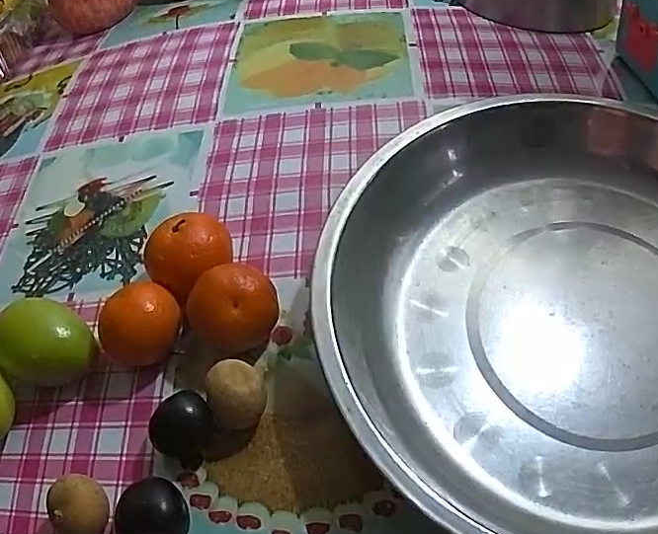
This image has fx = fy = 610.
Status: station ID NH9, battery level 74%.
**Tell me the distance from the viewpoint to pixel (653, 354). [cm]**
approximately 22.9 centimetres

**Is pixel (307, 389) more remote from the camera than pixel (248, 175)? Reply YES or NO.**
NO

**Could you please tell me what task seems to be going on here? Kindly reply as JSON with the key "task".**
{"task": "sorting or gathering fruit on a table, possibly to place in a basin"}

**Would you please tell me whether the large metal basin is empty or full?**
It is empty.

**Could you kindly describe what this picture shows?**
A table with a pink checked, food-patterned cloth holds several round fruits in orange, green, brown and black beside a large, shiny metal basin.

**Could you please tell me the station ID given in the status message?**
The station ID is NH9.

